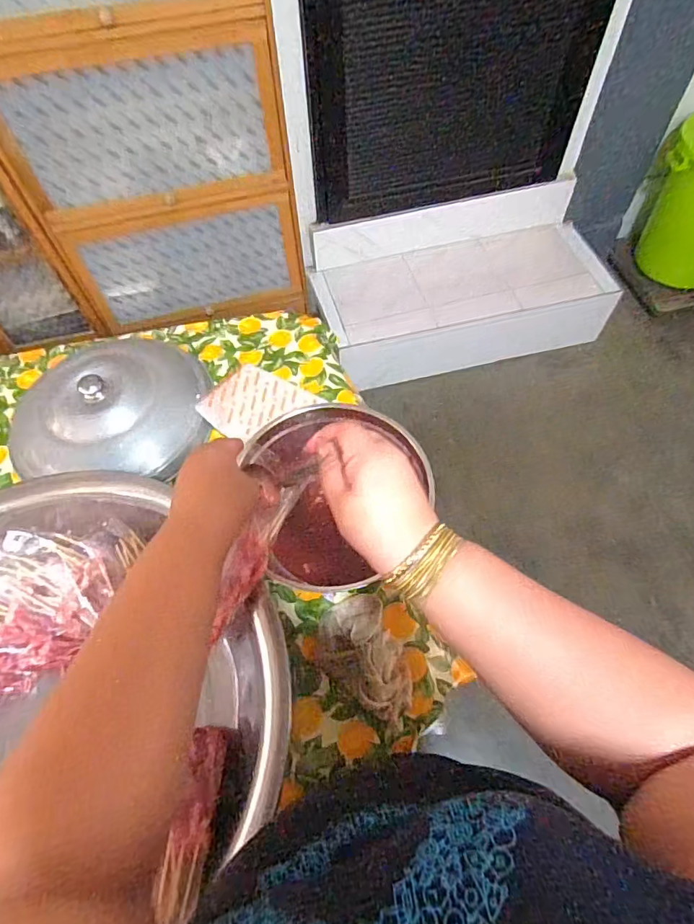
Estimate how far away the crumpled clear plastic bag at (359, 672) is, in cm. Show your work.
Edges: (336, 602), (399, 731)
True span: about 19.5 cm
Apparent span = sqrt((399 - 336)^2 + (731 - 602)^2) = 144 px
Focal length: about 490 px
Depth = focal length * true span / apparent span = 490 * 19.5 / 144 = 66.4 cm
